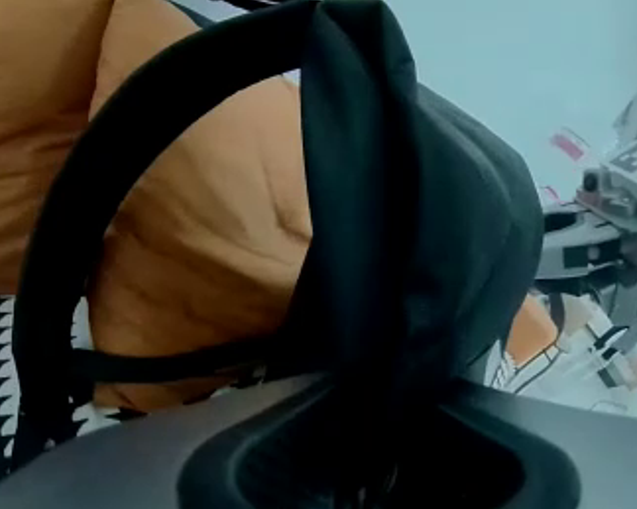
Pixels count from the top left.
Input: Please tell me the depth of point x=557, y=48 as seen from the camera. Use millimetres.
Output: Close to 734 millimetres.
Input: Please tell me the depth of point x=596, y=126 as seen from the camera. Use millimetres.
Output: Close to 989 millimetres.
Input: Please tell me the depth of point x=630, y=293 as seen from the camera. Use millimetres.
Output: Close to 186 millimetres.
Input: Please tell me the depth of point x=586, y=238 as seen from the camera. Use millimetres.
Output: Close to 183 millimetres.
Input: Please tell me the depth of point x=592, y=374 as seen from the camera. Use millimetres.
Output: Close to 2755 millimetres.
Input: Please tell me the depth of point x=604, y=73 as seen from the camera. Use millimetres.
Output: Close to 1005 millimetres.
